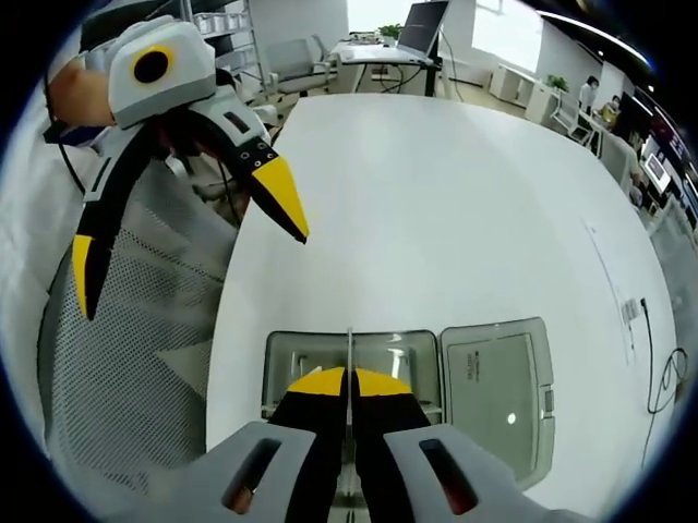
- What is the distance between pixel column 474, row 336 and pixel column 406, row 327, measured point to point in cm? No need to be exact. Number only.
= 6
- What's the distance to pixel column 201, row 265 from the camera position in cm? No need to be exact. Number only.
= 22
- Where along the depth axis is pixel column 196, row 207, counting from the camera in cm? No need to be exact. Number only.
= 21
